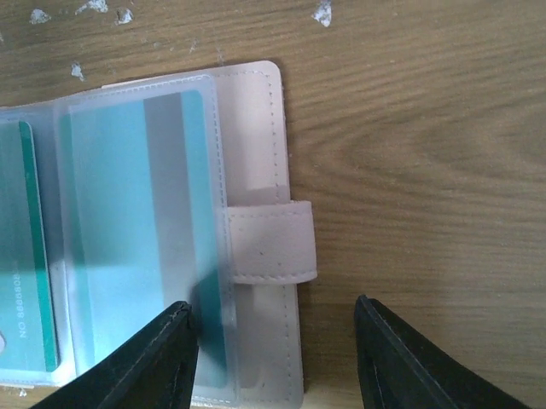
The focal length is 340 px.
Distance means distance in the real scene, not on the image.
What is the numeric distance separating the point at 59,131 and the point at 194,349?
8.2 centimetres

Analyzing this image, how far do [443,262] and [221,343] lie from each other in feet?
0.219

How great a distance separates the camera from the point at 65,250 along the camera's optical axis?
0.357ft

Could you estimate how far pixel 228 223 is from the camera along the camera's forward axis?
93 mm

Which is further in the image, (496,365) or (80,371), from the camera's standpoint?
(80,371)

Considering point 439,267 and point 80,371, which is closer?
point 439,267

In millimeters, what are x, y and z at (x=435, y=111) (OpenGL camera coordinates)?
(43, 26, -89)

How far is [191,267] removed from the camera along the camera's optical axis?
0.096m

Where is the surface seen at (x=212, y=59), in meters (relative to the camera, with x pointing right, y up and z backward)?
(-0.019, 0.046, -0.104)

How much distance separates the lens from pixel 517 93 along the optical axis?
0.084 m

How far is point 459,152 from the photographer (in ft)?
0.290

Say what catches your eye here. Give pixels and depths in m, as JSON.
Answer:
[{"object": "tab clasp", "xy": [269, 243], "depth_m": 0.092}]

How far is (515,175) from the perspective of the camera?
86 millimetres

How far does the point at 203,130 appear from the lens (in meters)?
0.093

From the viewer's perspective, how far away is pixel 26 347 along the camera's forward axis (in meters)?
0.116

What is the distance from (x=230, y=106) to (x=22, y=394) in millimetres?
139

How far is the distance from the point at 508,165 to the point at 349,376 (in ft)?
0.242
